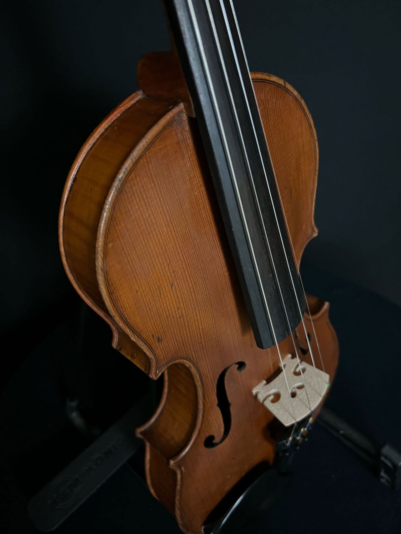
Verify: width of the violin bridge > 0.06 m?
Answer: No
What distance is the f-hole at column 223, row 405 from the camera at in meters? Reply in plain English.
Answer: 0.384 m from the camera.
